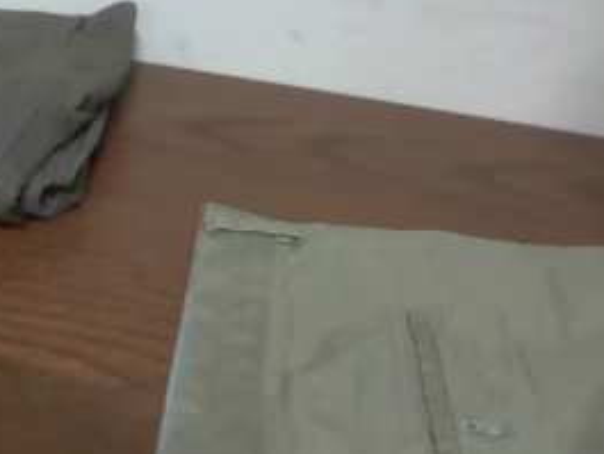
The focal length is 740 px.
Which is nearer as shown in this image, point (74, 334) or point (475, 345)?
point (74, 334)

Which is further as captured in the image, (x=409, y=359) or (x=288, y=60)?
(x=288, y=60)

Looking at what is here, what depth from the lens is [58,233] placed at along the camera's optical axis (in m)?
0.392

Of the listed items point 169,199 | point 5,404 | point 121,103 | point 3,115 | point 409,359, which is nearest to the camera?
point 5,404

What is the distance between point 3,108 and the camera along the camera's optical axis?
0.404 meters

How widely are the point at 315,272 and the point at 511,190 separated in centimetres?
19.2

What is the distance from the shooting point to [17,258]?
1.208 feet

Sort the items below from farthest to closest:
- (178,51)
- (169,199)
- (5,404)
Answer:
(178,51)
(169,199)
(5,404)

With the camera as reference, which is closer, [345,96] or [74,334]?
[74,334]

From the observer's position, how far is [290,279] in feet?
1.288

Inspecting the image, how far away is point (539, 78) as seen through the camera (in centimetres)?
60.2

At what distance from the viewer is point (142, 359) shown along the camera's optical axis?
32.9 centimetres

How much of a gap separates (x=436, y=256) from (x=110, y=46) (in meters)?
0.271

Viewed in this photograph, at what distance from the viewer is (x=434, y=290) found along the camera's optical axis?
409 millimetres

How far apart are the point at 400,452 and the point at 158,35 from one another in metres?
0.393

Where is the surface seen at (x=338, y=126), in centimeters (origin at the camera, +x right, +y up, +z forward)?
(2.7, 7.6, 55.8)

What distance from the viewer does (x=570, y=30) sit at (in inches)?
22.78

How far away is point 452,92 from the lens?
607mm

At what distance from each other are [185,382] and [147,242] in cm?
10.3

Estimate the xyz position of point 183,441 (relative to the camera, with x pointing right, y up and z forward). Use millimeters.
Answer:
(-47, -85, 295)

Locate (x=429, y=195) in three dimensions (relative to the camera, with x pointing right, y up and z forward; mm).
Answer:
(85, 22, 497)

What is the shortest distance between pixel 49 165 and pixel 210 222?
0.095 m
